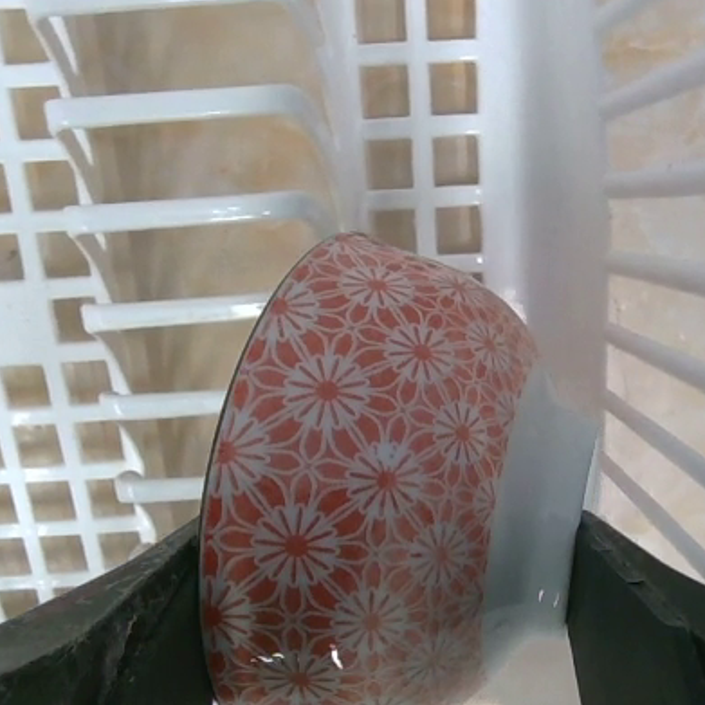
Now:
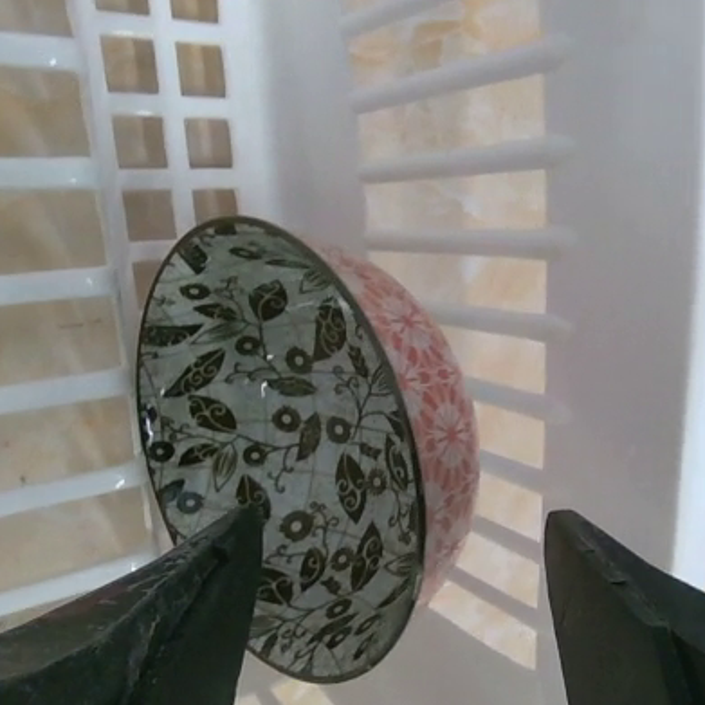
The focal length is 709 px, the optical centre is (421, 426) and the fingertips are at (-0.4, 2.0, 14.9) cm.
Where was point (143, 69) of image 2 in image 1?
[398, 93]
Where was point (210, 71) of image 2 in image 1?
[467, 87]
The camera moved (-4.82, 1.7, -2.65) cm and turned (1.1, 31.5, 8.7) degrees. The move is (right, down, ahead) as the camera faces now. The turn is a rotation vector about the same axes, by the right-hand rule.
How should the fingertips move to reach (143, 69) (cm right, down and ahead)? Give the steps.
Match in image 1: (398, 93)
Lens distortion: small
With the camera's turn undone = (398, 93) rotated by (-1.1, -31.5, -8.7) degrees = (-108, 81)
Shift in x = -108 - 143 = -251 px
Pixels from centre = -108 - 421 = -529 px
Depth = (focal length × move right - pixels from centre × move ahead) / shift = (709 × (-4.82) - (-529) × (-2.65)) / (-251) = (-3417.38 - 1401.85) / (-251) = -4819.23 / (-251) = 19.2 cm
Right of the camera ≈ -7.6 cm
Down from the camera ≈ -9.8 cm
Offset = (right, down, depth) - fingertips = (-7.6, -9.8, 19.2) - (-0.4, 2.0, 14.9) = (-7.2, -11.8, 4.3) cm
Between the fingers? no
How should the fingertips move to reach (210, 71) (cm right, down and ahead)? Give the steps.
Match in image 1: (467, 87)
Lens distortion: small
With the camera's turn undone = (467, 87) rotated by (-1.1, -31.5, -8.7) degrees = (-13, 84)
Shift in x = -13 - 210 = -223 px
Pixels from centre = -13 - 421 = -434 px
Depth = (focal length × move right - pixels from centre × move ahead) / shift = (709 × (-4.82) - (-434) × (-2.65)) / (-223) = (-3417.38 - 1150.1) / (-223) = -4567.48 / (-223) = 20.5 cm
Right of the camera ≈ -6.2 cm
Down from the camera ≈ -10.4 cm
Offset = (right, down, depth) - fingertips = (-6.2, -10.4, 20.5) - (-0.4, 2.0, 14.9) = (-5.8, -12.4, 5.6) cm
Between the fingers? no
